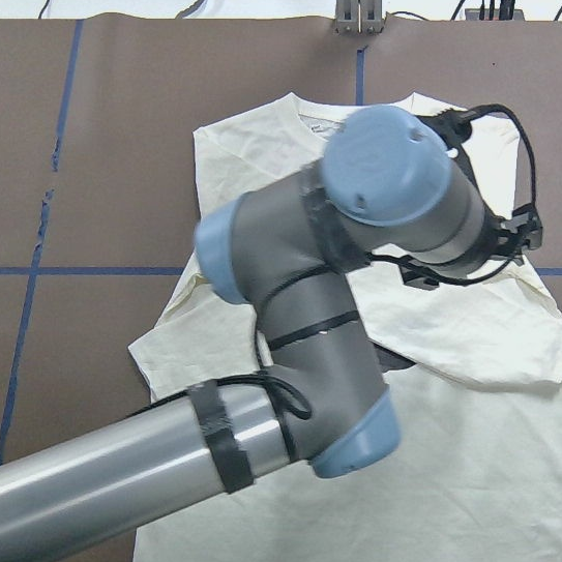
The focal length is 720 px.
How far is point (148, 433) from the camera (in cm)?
48.8
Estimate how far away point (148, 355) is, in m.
0.85
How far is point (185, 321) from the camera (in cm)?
86.6
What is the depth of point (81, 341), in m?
0.86
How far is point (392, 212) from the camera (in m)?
0.47
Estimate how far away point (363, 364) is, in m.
0.52
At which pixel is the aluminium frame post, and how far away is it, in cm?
(359, 10), 99.1 cm
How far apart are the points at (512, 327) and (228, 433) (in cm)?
46.3
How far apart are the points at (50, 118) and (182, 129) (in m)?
0.18
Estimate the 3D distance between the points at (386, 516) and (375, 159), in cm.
44.8
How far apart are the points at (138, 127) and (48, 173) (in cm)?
13.1
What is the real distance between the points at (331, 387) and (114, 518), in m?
0.17
